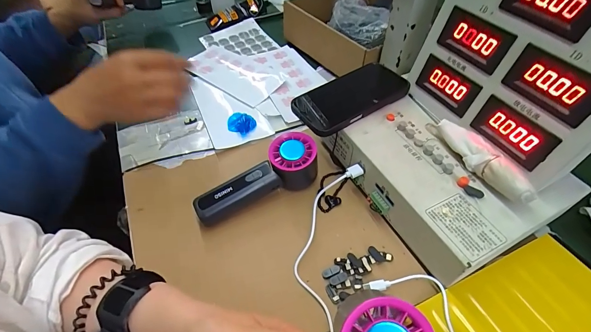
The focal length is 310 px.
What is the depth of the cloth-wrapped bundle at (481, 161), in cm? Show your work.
Endpoints: (428, 123), (529, 202)
Actual size ≈ 13.4 cm
Size in pixels = sqrt((529 - 428)^2 + (202 - 123)^2) = 128 px
Depth = focal length * actual size / size in pixels = 310 * 13.4 / 128 = 32.5 cm
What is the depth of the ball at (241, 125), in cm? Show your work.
Endpoints: (227, 123), (256, 123)
Actual size ≈ 4.5 cm
Size in pixels = 256 - 227 = 29 px
Depth = focal length * actual size / size in pixels = 310 * 4.5 / 29 = 48.1 cm
